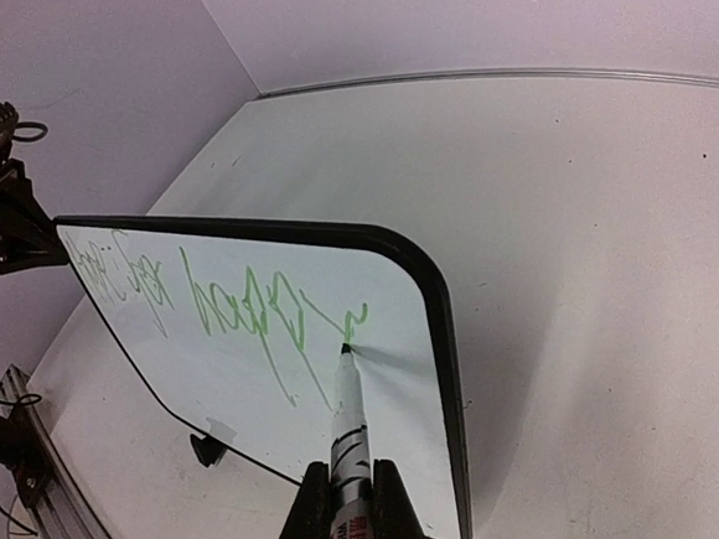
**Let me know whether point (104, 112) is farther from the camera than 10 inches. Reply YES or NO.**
YES

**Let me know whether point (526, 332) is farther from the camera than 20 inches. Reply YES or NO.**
NO

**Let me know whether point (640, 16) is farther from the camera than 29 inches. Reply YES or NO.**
NO

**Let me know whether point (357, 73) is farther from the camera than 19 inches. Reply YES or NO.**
YES

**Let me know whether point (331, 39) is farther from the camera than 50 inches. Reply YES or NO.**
NO

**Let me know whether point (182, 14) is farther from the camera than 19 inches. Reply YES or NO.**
YES

